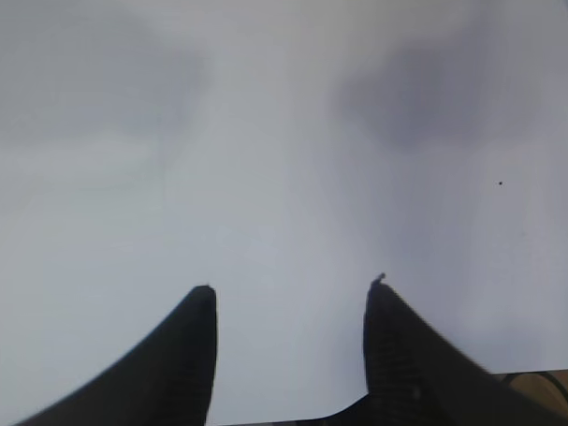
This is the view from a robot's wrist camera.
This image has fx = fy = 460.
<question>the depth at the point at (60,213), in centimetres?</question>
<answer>26.9 cm</answer>
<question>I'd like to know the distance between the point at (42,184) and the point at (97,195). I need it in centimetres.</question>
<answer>3.0 cm</answer>
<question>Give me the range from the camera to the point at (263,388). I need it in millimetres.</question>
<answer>309 mm</answer>
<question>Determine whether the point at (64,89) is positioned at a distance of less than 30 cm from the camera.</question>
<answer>yes</answer>
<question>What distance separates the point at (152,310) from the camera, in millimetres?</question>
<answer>288 mm</answer>
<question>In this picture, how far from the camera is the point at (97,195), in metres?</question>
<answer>0.270 m</answer>
